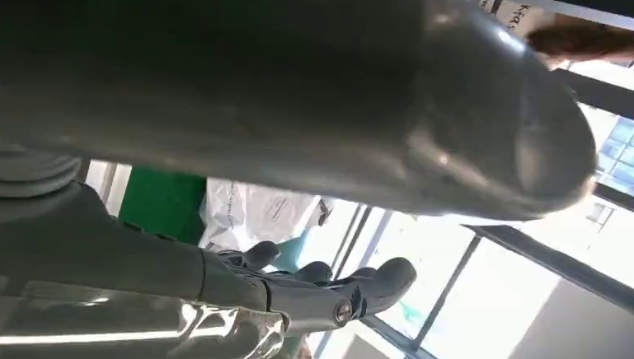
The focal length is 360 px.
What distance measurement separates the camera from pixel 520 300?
8.891 ft

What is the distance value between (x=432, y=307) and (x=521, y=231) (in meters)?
0.991

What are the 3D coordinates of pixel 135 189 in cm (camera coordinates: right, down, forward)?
(-19.1, 1.1, 37.6)

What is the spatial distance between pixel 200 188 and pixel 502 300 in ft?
9.826

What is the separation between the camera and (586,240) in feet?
8.207

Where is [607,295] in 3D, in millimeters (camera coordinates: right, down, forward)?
(1984, 792, 2393)

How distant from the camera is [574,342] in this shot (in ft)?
8.254

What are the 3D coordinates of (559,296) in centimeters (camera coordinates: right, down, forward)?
(177.4, 85.4, 256.8)

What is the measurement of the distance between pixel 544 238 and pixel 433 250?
845 mm

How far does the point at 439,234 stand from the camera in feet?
10.001

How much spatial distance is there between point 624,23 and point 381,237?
3022 mm

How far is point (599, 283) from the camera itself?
242.2 cm

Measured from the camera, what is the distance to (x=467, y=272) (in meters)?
2.924

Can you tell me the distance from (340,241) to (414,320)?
8.258 feet

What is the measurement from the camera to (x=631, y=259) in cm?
237.0

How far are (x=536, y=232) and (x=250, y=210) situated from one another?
9.258ft

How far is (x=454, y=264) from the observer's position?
9.779 ft

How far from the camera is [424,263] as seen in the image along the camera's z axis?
312.4 cm
